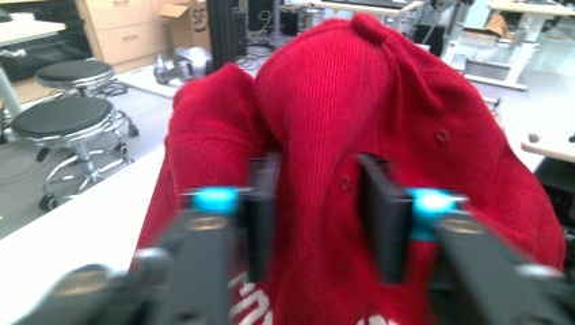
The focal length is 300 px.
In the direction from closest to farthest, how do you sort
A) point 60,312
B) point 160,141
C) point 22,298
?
point 60,312 → point 22,298 → point 160,141

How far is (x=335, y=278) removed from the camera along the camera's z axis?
0.304ft

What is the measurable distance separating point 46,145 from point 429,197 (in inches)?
49.25

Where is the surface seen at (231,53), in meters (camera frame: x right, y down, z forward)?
(-0.266, -0.516, 1.386)

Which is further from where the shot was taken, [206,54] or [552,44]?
[552,44]

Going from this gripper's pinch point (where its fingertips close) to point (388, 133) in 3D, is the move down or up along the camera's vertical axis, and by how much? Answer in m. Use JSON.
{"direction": "up", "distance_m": 0.019}

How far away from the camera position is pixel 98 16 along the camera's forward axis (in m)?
2.29

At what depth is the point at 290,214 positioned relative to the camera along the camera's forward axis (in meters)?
0.09

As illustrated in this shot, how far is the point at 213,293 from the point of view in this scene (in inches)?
1.92

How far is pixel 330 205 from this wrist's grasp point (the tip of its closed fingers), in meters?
0.02

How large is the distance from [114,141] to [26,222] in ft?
1.77

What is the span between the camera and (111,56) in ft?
8.16

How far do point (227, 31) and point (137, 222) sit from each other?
1.14 metres

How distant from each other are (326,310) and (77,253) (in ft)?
1.22

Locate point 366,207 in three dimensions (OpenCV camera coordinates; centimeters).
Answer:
(2.5, 1.4, 9.4)

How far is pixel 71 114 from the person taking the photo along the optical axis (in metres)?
1.07

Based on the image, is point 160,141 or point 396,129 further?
point 160,141

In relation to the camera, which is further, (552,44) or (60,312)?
(552,44)

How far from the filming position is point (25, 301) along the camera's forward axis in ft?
0.98

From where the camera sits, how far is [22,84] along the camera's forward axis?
6.519 feet

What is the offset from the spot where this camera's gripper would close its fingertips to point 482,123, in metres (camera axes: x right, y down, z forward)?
(0.067, -0.023, 0.001)

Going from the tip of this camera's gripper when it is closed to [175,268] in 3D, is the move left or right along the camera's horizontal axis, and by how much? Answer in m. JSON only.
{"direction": "left", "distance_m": 0.030}

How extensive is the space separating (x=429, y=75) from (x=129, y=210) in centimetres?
40.5

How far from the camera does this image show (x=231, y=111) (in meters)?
0.11

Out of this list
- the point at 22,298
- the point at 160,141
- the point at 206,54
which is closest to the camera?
the point at 22,298

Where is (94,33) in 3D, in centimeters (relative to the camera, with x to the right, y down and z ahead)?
(-152.9, -102.6, 230.8)

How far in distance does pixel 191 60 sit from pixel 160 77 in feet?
1.17
